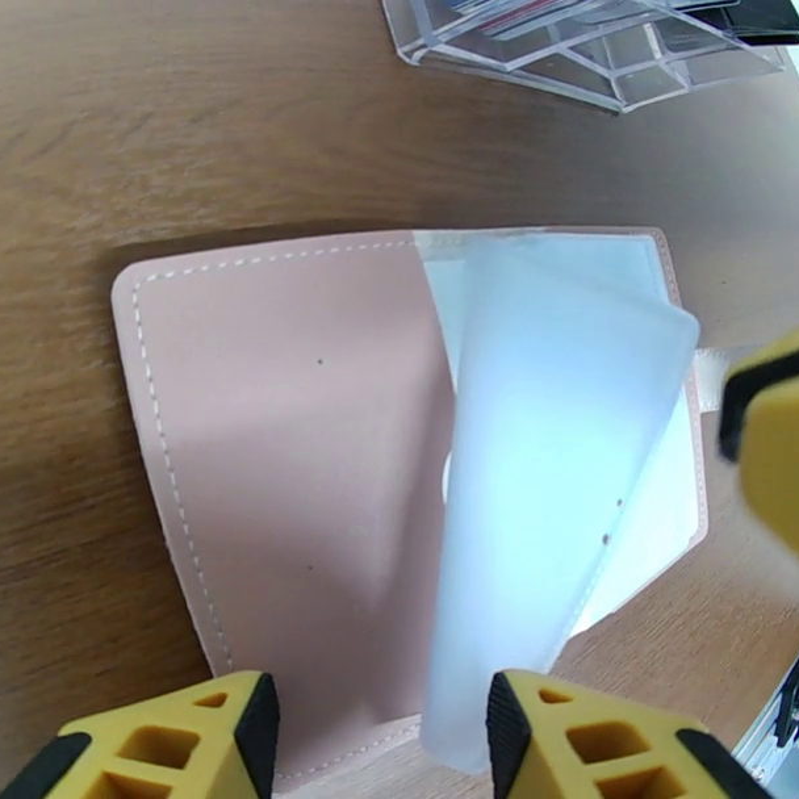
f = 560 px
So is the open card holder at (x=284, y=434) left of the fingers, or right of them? left
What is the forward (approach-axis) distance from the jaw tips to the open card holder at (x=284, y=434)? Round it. around 0.03m
